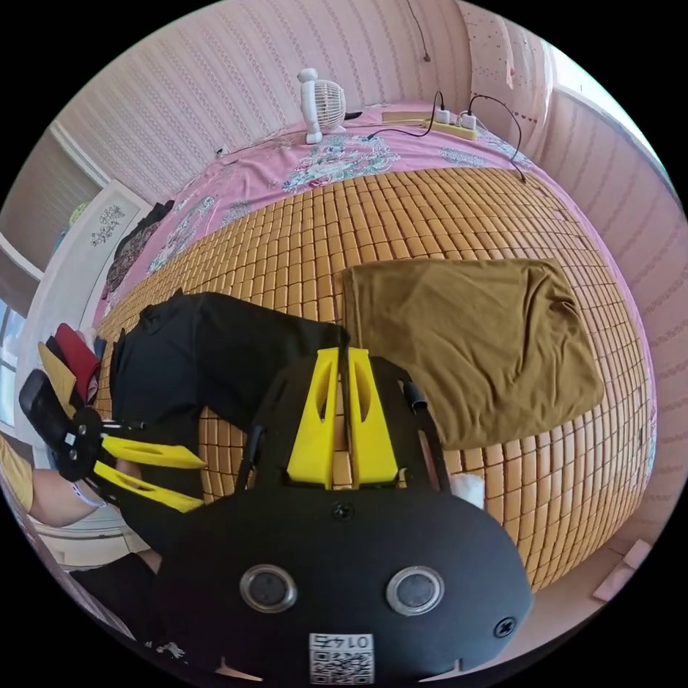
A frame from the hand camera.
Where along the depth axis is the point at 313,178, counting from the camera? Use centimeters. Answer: 42.1 centimeters
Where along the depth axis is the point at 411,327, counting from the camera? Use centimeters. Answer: 22.1 centimeters
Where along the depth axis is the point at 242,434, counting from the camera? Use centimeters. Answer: 24.4 centimeters
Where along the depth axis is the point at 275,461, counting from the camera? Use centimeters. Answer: 5.9 centimeters
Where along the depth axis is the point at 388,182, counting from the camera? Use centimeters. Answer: 34.7 centimeters
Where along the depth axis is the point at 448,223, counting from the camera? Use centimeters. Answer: 27.5 centimeters
